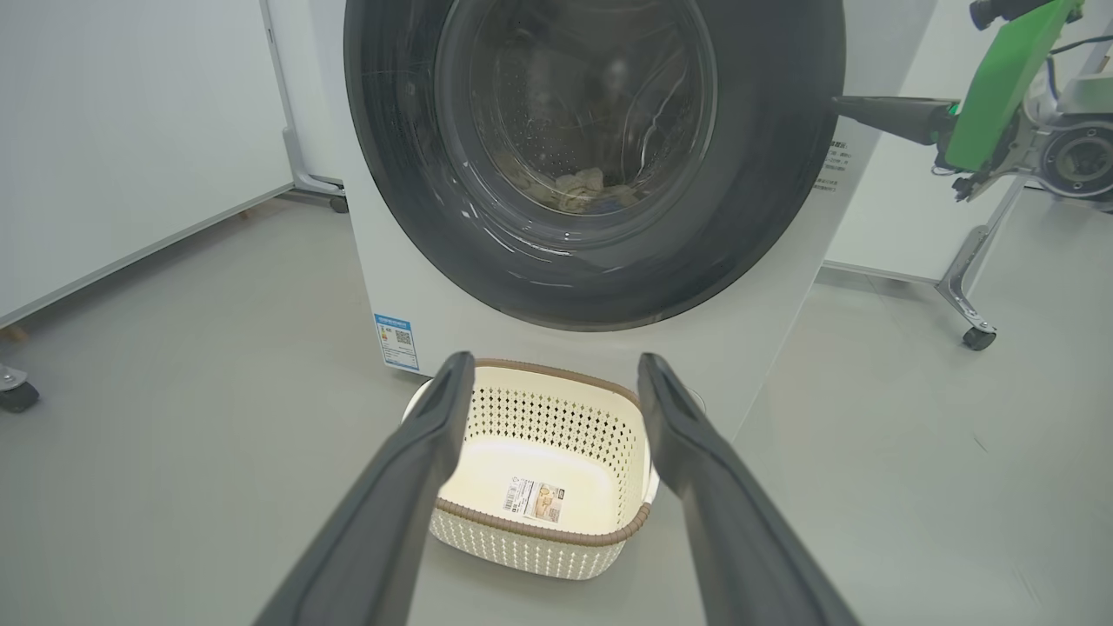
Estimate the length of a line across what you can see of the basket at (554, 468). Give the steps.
Actual size ≈ 23.9 cm
Edge pixels: (525, 570), (582, 374)
Size in pixels = √((582 − 525)² + (570 − 374)²) = 204 px
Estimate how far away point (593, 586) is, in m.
0.490
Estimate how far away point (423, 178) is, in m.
0.496
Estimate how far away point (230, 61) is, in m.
1.066
